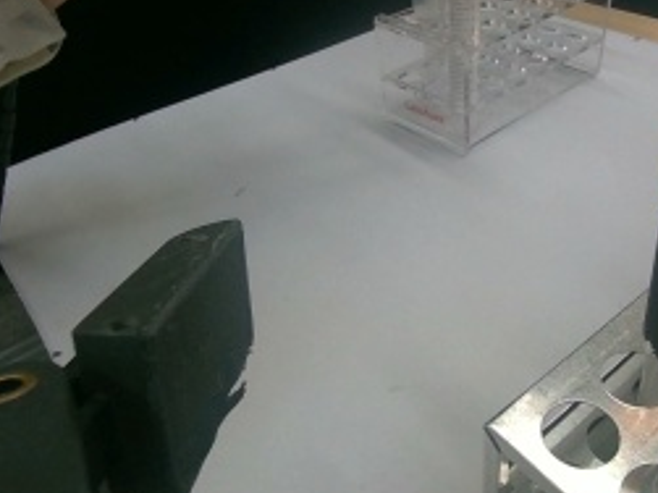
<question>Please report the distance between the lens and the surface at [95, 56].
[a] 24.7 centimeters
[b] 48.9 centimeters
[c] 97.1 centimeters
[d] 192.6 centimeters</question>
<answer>c</answer>
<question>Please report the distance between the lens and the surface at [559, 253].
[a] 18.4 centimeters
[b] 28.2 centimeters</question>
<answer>b</answer>
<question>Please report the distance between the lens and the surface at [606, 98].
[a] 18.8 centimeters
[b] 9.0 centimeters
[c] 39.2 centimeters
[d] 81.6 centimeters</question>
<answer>c</answer>
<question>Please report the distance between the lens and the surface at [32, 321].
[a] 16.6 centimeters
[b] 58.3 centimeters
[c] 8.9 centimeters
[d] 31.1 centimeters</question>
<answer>d</answer>
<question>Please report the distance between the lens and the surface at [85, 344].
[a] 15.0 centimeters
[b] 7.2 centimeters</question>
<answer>b</answer>
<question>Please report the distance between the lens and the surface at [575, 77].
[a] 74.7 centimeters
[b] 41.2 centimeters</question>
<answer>b</answer>
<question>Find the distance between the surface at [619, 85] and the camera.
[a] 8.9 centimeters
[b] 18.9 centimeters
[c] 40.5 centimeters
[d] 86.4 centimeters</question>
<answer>c</answer>
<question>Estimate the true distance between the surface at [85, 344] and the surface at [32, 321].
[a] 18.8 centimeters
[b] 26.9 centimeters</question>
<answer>b</answer>
